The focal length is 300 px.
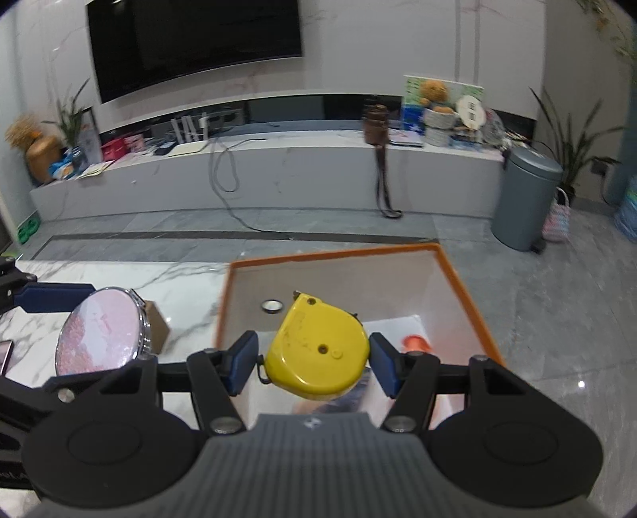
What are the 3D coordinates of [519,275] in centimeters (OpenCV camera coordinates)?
(79.4, 3.1, 96.4)

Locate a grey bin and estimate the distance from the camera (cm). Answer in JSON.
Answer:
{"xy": [526, 199], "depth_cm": 94.1}

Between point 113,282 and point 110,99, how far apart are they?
4.822ft

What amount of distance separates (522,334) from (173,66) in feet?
6.01

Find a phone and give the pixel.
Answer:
[4, 355]

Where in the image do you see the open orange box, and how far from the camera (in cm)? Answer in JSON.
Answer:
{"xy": [335, 255], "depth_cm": 29.1}

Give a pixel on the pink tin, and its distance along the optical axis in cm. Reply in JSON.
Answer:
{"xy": [102, 331], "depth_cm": 12.7}

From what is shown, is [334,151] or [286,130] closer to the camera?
[334,151]

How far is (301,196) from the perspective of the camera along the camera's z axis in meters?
1.34

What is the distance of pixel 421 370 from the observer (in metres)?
0.09

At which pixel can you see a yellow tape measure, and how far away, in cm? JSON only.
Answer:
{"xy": [319, 355], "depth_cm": 12.9}

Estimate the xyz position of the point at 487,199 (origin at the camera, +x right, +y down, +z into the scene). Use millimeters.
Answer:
(799, -317, 1194)

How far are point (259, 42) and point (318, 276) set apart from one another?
123.4 centimetres

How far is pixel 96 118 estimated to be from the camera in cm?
137.3

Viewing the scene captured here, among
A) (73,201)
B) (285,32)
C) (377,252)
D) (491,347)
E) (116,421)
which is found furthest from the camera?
(73,201)

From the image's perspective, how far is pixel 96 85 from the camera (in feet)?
3.67

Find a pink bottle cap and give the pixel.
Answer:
[416, 343]

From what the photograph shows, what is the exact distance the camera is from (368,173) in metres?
1.22

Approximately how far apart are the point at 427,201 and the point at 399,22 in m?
0.86

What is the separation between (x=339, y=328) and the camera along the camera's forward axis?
5.46 inches

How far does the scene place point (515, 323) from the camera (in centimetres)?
80.6

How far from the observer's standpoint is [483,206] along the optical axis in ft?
4.00

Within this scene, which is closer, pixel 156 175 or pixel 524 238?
pixel 524 238
